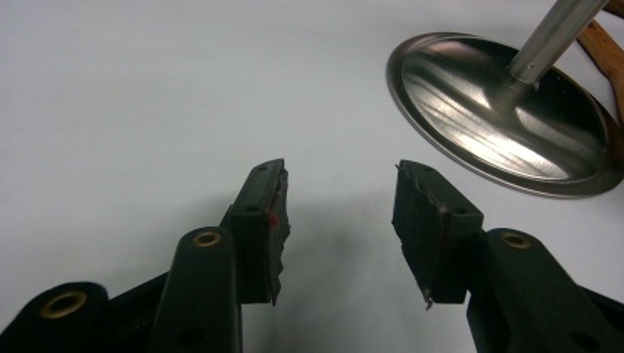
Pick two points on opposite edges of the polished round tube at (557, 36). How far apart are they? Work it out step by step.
Physical size: about 2.0 cm
Edges: (541, 22), (569, 46)
Size in pixels = sqrt((569 - 541)^2 + (46 - 22)^2) = 37 px
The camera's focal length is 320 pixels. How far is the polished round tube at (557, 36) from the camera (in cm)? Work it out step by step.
Depth = focal length * physical size / size in pixels = 320 * 2.0 / 37 = 17.3 cm
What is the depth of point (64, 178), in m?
0.12
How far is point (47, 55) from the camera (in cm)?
16.0
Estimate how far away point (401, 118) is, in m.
0.17
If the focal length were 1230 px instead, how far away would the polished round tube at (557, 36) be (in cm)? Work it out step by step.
Depth = focal length * physical size / size in pixels = 1230 * 2.0 / 37 = 66.5 cm
